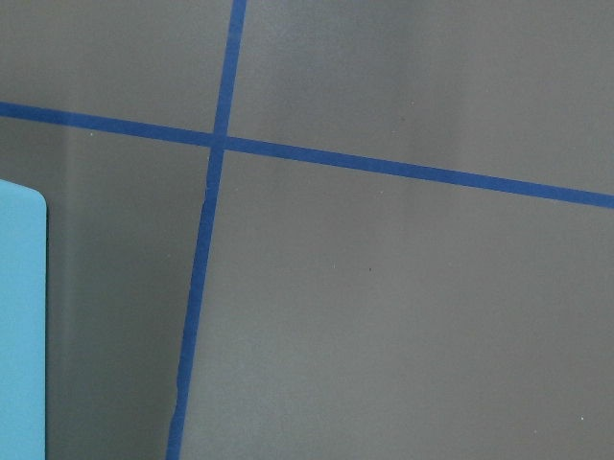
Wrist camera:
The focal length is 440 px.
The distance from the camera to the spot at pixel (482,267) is 340 mm.
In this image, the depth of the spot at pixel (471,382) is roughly 342 mm.
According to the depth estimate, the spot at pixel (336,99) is 330 mm from the camera.
